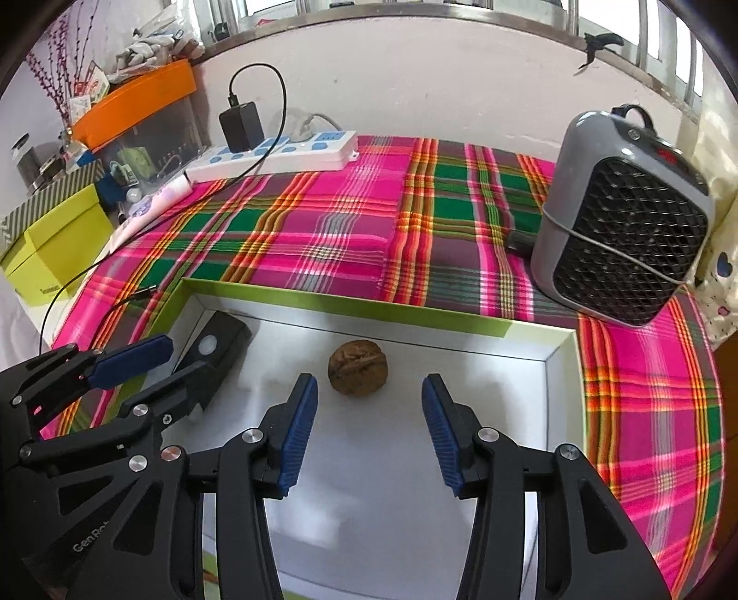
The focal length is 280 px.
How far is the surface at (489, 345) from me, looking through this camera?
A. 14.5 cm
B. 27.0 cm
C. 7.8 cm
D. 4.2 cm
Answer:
A
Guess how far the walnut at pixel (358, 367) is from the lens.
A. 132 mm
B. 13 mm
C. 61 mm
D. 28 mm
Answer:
A
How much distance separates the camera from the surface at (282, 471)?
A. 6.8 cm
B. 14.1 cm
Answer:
A
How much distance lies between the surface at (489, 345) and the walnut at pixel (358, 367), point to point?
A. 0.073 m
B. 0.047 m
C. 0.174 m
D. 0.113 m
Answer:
A
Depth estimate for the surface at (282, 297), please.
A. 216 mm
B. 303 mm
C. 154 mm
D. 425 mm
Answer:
C
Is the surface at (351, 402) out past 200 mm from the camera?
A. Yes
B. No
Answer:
B
